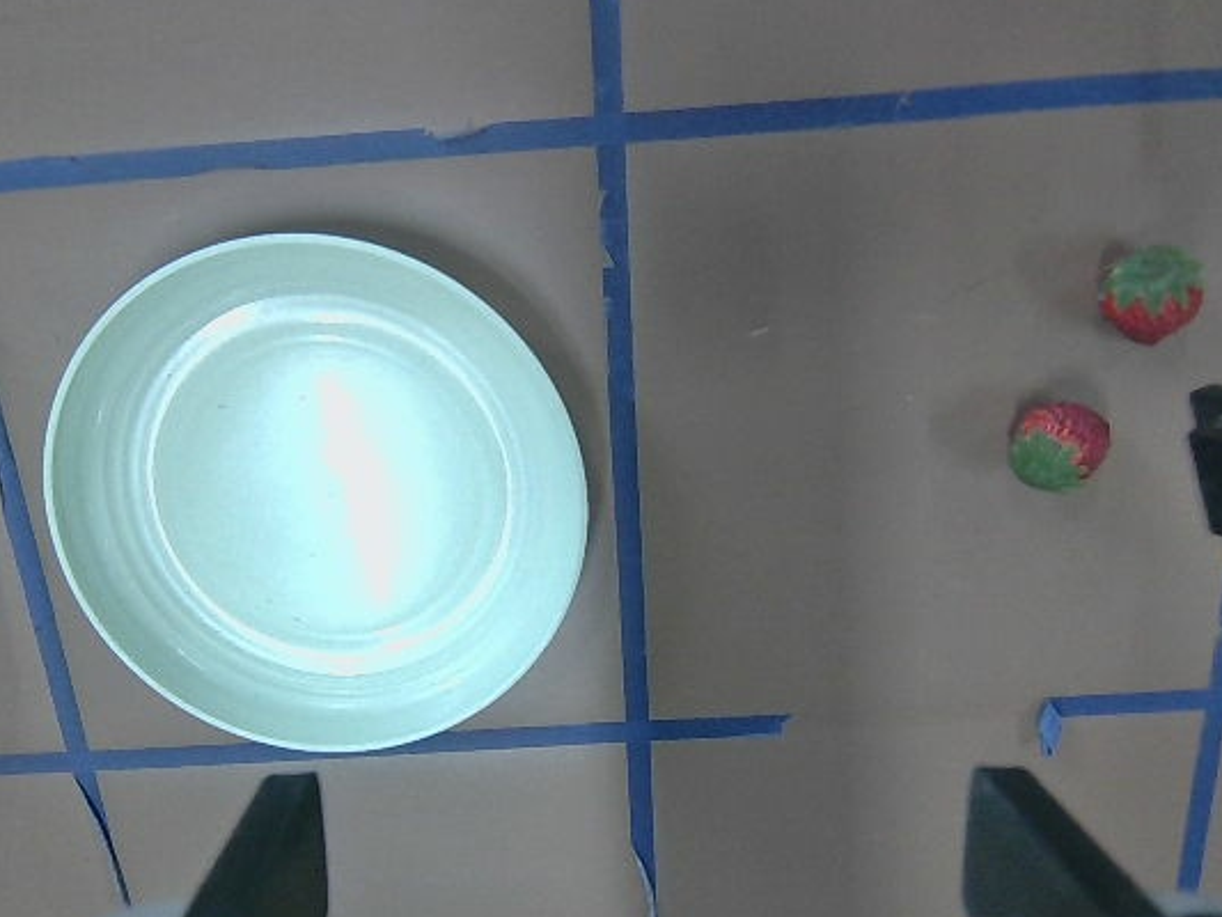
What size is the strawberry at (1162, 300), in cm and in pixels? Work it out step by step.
True size ~ 3.1 cm
Edges: (1121, 259), (1187, 325)
Size in the image = sqrt((1187 - 1121)**2 + (325 - 259)**2) = 93 px
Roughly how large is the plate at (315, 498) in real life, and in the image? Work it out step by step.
True size ~ 19.6 cm
Edges: (44, 492), (585, 492)
Size in the image = 585 - 44 = 541 px
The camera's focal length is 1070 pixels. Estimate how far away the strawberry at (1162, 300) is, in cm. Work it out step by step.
Distance from the camera = focal length * true size / size in the image = 1070 * 3.1 / 93 = 35.7 cm
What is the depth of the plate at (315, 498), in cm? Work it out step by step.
Distance from the camera = focal length * true size / size in the image = 1070 * 19.6 / 541 = 38.8 cm
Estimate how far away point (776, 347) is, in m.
0.39
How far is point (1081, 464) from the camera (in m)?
0.37
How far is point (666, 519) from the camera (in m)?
0.41
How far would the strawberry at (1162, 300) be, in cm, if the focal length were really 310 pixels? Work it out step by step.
Distance from the camera = focal length * true size / size in the image = 310 * 3.1 / 93 = 10.3 cm
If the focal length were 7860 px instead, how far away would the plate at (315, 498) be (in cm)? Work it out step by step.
Distance from the camera = focal length * true size / size in the image = 7860 * 19.6 / 541 = 284.8 cm
